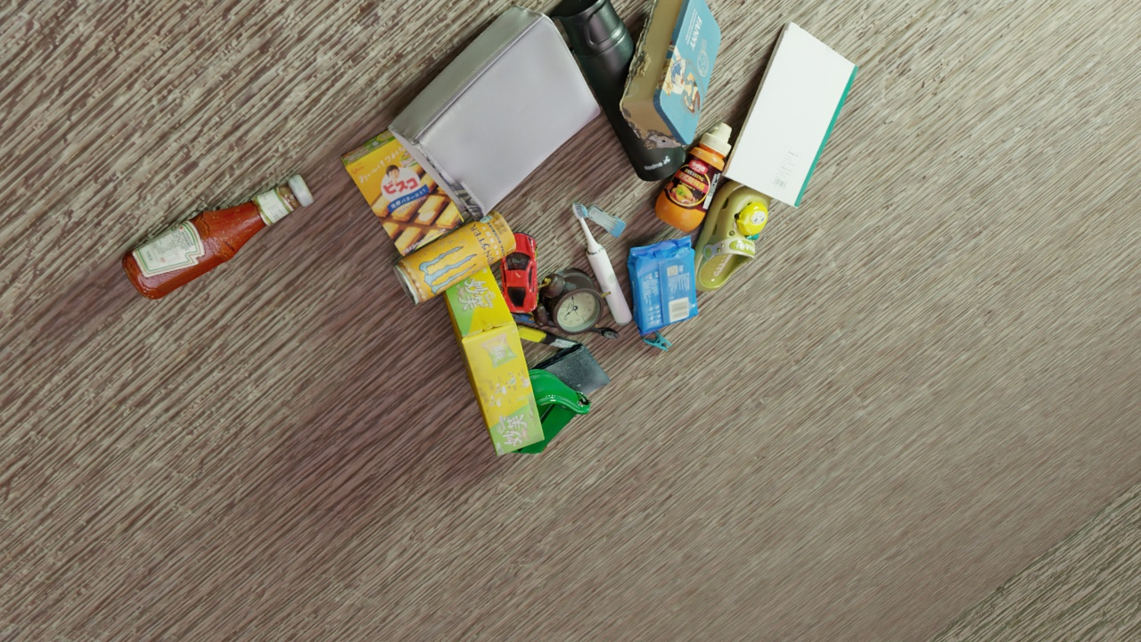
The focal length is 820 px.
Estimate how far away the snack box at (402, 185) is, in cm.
95.6
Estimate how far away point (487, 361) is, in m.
1.028
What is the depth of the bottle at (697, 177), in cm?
109.6
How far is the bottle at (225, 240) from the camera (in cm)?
88.8
